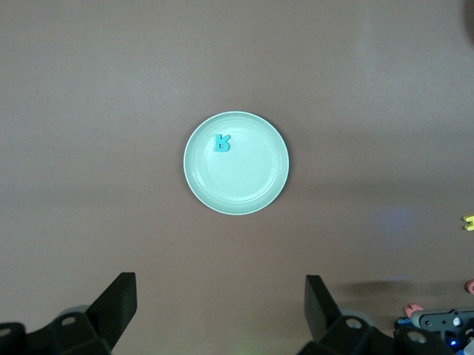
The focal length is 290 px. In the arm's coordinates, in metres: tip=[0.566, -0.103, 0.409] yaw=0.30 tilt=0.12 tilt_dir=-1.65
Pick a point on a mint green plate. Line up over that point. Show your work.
Mint green plate: pixel (261, 194)
Spot straight below the gripper: (243, 170)
Gap right in the picture ≈ 0.035 m
Gap up in the picture ≈ -0.047 m
Picture right, in the arm's axes = (cos(yaw), sin(yaw)) = (cos(0.30), sin(0.30)) = (0.955, 0.296)
Picture up, in the arm's axes = (-sin(yaw), cos(yaw)) = (-0.296, 0.955)
Move = gap right × picture right + gap up × picture up = 0.035 × (0.955, 0.296) + (-0.047) × (-0.296, 0.955) = (0.047, -0.035) m
New position = tip + move = (0.566, -0.103) + (0.047, -0.035) = (0.613, -0.138) m
Length of the move = √(0.047² + (-0.035)²) = 0.059 m
Lined up before moving (within 0.02 m)? 0.059 ≥ 0.02, so no
